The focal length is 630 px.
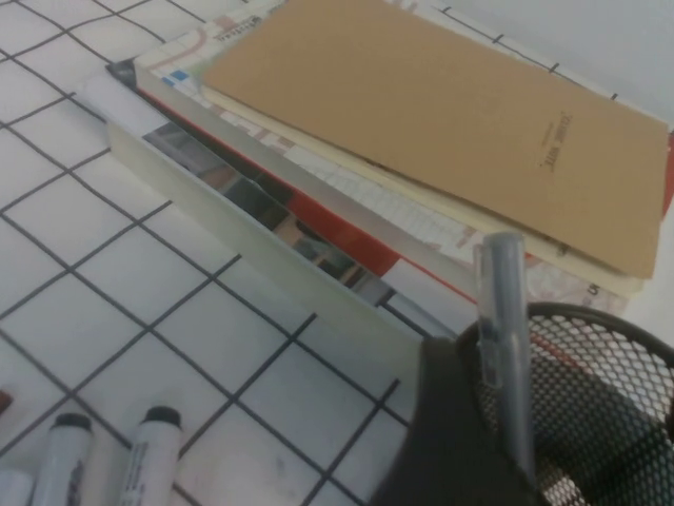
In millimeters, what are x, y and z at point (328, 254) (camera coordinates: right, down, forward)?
(0, -2, 267)

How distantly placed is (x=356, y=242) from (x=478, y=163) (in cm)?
6.5

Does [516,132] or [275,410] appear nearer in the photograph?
[275,410]

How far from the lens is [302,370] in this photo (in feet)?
0.88

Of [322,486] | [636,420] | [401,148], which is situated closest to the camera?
[636,420]

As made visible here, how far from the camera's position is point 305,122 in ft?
0.92

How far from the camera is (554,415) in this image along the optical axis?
0.720 ft

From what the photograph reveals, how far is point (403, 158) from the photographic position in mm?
275

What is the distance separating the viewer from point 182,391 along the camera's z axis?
0.829 feet

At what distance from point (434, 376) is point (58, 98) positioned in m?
0.32

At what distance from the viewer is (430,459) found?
72 mm

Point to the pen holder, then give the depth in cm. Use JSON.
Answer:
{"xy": [607, 386], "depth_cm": 20.5}

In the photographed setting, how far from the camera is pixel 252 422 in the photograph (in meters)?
0.25

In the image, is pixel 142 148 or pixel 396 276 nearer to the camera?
pixel 396 276

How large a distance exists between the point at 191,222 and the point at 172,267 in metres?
0.03

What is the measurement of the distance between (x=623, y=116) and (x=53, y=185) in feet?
0.95

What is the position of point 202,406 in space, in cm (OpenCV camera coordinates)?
(-4.9, 5.7, 25.0)

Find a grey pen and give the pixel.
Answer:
(501,337)

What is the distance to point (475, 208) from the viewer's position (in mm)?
266
